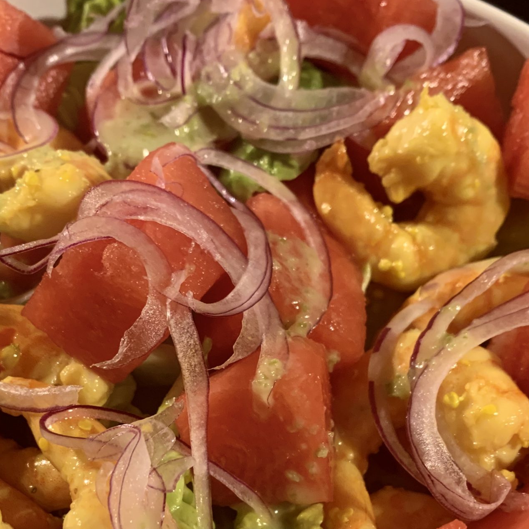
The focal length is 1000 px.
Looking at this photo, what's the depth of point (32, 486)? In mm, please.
195 millimeters

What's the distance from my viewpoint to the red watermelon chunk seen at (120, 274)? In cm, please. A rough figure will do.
19 centimeters

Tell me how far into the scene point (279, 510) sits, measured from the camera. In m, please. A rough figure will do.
0.19 meters

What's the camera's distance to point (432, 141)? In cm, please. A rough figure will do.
20 centimeters

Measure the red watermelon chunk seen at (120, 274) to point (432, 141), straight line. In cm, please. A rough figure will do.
7 centimeters

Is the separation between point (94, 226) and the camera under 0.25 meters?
yes

